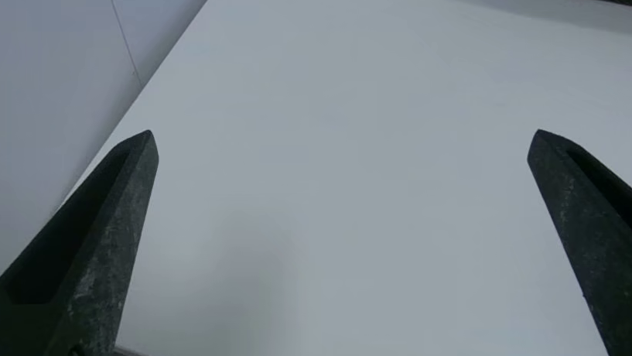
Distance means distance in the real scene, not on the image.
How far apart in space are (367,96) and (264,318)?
0.643ft

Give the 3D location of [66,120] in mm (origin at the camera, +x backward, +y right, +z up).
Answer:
(-333, -170, 39)

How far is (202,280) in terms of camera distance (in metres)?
0.31

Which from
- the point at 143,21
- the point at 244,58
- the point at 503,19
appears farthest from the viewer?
the point at 503,19

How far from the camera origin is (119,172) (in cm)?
10.2

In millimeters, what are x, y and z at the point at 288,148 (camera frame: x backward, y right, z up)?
(-373, -21, 22)

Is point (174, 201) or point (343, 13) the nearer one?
point (174, 201)

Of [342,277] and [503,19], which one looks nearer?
[342,277]

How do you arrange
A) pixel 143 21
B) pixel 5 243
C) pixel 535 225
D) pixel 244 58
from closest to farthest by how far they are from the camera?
pixel 5 243, pixel 535 225, pixel 143 21, pixel 244 58

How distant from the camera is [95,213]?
0.298 feet

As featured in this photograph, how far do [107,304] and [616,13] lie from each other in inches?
20.86

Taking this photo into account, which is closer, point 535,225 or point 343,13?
point 535,225

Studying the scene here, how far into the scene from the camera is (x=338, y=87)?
409mm

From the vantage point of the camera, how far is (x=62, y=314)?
2.77 inches

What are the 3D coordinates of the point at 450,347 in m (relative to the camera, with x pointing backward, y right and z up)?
(-0.294, 0.078, -0.098)

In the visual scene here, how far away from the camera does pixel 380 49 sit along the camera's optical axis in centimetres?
43.6

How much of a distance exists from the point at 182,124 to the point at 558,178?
31.6 cm

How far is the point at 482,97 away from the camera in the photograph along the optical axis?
15.88 inches

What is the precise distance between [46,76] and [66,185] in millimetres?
84

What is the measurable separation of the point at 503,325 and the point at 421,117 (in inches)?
6.48

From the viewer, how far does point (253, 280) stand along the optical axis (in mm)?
313

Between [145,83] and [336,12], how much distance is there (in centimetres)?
18.7

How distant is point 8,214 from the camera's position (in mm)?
302
